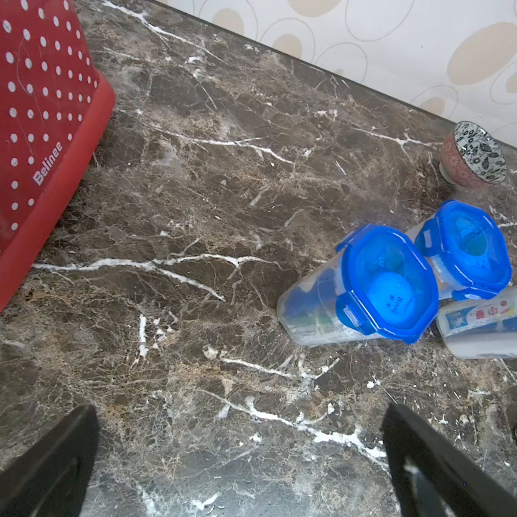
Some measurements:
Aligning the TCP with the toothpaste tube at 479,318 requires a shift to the right.
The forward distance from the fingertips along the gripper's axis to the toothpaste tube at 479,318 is 22cm.
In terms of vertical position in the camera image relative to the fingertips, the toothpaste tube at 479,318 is further up.
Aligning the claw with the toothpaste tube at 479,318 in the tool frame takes 29cm right and 13cm down.
